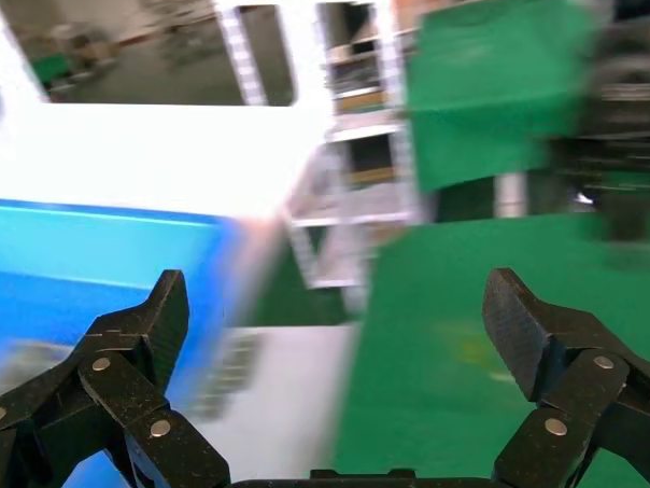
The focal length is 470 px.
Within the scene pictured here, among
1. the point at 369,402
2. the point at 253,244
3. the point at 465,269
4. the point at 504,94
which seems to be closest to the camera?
the point at 253,244

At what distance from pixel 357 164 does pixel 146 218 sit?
5.641ft

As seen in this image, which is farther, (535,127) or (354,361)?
(535,127)

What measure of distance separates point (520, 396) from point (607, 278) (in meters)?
0.237

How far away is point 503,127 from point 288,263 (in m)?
1.094

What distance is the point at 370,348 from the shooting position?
653mm

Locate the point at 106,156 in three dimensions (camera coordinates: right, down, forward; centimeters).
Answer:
(-29.5, -11.7, 61.6)

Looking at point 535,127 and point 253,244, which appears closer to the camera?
point 253,244

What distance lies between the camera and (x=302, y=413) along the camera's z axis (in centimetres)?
71.0

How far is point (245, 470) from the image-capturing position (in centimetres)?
64.8

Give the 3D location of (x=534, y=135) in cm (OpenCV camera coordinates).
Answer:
(56.7, -29.5, 130.4)

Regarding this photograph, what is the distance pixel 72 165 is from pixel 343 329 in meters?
0.508

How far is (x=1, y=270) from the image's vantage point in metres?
0.406

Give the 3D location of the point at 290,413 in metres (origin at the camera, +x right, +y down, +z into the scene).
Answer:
(-0.055, 0.261, 0.714)

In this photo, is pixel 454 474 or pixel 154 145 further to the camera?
pixel 154 145

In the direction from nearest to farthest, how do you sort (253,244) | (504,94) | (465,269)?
(253,244) < (465,269) < (504,94)

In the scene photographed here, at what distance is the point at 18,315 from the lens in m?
0.364

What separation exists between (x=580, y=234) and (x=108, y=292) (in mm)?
683

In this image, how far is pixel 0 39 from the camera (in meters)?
0.687

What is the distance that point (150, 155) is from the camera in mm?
605

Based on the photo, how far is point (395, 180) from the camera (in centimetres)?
190.5

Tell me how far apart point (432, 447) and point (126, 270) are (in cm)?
37.7

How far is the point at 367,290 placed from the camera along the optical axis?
0.752m
